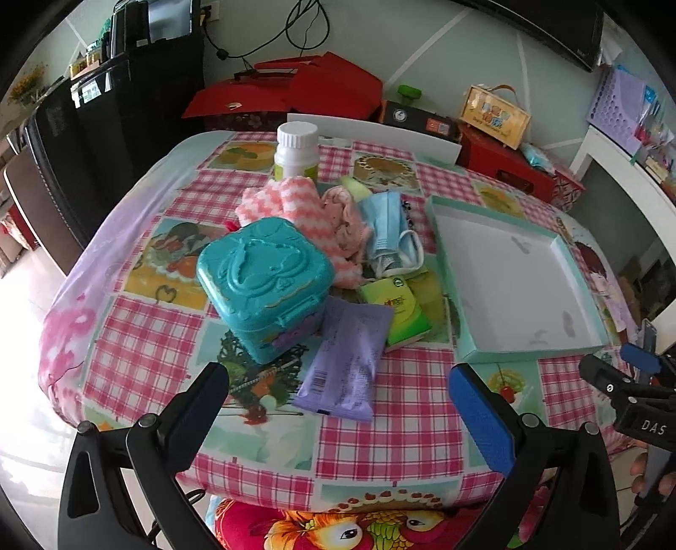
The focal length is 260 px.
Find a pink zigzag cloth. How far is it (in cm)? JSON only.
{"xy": [292, 203], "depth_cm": 21.9}
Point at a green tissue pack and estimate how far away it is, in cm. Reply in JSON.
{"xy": [397, 309], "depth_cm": 22.7}
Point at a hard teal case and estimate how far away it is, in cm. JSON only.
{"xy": [262, 284], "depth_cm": 15.1}
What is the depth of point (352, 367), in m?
0.201
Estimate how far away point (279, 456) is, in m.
0.164
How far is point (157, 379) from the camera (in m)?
0.183
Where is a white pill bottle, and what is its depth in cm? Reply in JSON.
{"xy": [296, 150], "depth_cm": 27.3}
